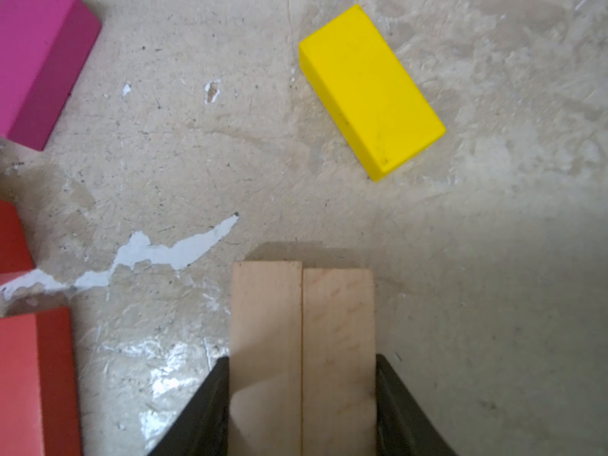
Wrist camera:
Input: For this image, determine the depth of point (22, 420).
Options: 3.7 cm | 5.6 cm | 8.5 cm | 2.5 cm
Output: 8.5 cm
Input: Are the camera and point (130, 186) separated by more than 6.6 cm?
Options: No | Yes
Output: Yes
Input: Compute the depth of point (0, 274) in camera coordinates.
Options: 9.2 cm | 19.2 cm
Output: 9.2 cm
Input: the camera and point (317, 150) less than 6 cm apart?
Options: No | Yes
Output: No
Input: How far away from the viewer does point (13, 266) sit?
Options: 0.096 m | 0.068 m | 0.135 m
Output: 0.096 m
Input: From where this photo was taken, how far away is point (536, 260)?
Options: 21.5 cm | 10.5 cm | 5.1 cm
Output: 10.5 cm
